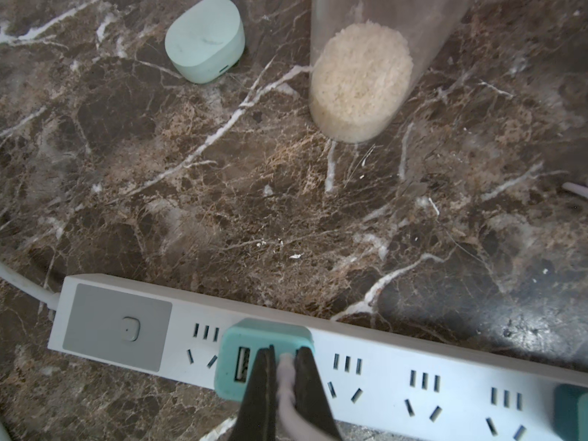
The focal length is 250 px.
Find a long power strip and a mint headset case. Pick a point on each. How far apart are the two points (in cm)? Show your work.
Long power strip: pixel (383, 355), depth ≈ 13.9 cm
Mint headset case: pixel (204, 42), depth ≈ 17.5 cm
Offset in the image plane ≈ 22.0 cm
Depth offset = 17.5 - 13.9 = 3.6 cm
Distance = √(offset in the image plane² + depth offset²) = √(22.0² + 3.6²) = 22.3 cm
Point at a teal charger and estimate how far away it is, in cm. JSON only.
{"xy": [264, 333], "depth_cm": 10.9}
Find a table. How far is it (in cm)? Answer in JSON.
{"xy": [276, 214], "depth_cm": 18.3}
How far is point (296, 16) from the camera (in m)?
0.199
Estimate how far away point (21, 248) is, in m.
0.198
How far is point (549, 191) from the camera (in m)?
0.169
